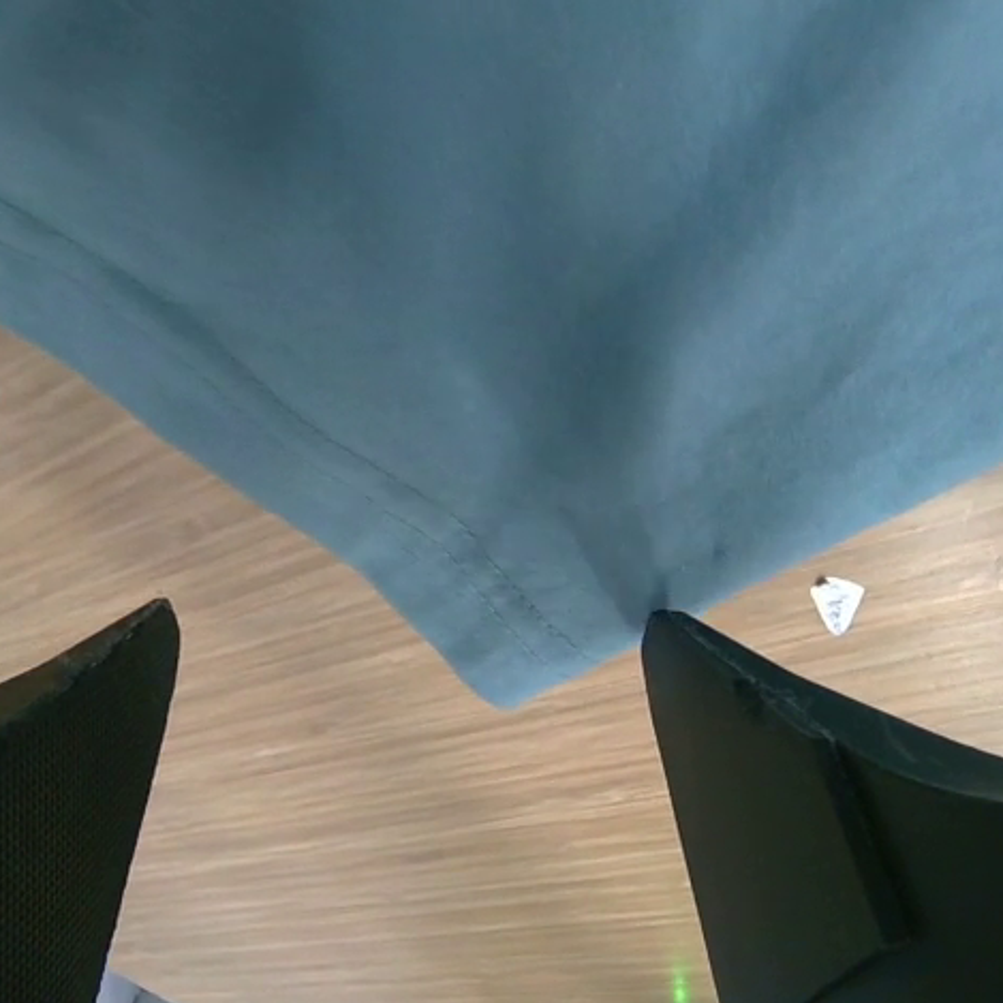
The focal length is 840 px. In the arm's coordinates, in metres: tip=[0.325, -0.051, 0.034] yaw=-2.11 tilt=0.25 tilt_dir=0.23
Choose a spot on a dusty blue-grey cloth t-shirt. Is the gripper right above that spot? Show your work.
Dusty blue-grey cloth t-shirt: at (584, 309)
Where the gripper would land: (431, 564)
Gap right in the image ≈ 0.022 m
Gap up in the image ≈ 0.054 m
Image right, in the arm's axes = (cos(yaw), sin(yaw)) = (cos(-2.11), sin(-2.11)) = (-0.513, -0.858)
Image up, in the arm's axes = (-sin(yaw), cos(yaw)) = (0.858, -0.513)
Move = gap right · image right + gap up · image up = 0.022 · (-0.513, -0.858) + 0.054 · (0.858, -0.513) = (0.035, -0.047) m
New position = tip + move = (0.325, -0.051) + (0.035, -0.047) = (0.360, -0.098) m
Length of the move = √(0.035² + (-0.047)²) = 0.059 m
Lined up (within 0.02 m)? 0.059 ≥ 0.02, so no
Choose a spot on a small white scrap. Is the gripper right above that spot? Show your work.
Small white scrap: at (835, 597)
Where the gripper would land: (431, 564)
Gap right in the image ≈ 0.077 m
Gap up in the image ≈ -0.003 m
Image right, in the arm's axes = (cos(yaw), sin(yaw)) = (cos(-2.11), sin(-2.11)) = (-0.513, -0.858)
Image up, in the arm's axes = (-sin(yaw), cos(yaw)) = (0.858, -0.513)
Move = gap right · image right + gap up · image up = 0.077 · (-0.513, -0.858) + (-0.003) · (0.858, -0.513) = (-0.042, -0.065) m
New position = tip + move = (0.325, -0.051) + (-0.042, -0.065) = (0.283, -0.116) m
Length of the move = √((-0.042)² + (-0.065)²) = 0.077 m
Lined up (within 0.02 m)? 0.077 ≥ 0.02, so no
